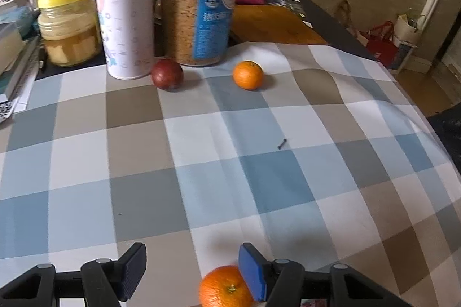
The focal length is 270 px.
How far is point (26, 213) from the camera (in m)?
0.222
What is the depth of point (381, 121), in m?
0.320
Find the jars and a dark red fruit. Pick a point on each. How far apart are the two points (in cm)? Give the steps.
Jars: at (200, 12), depth ≈ 26.3 cm
Dark red fruit: at (167, 74), depth ≈ 29.0 cm
Offset in the image plane ≈ 8.0 cm
Depth offset = 29.0 - 26.3 = 2.7 cm
Straight-line distance = √(offset in the image plane² + depth offset²) = √(8.0² + 2.7²) = 8.4 cm
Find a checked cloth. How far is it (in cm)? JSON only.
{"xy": [120, 153], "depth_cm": 26.1}
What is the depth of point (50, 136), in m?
0.268
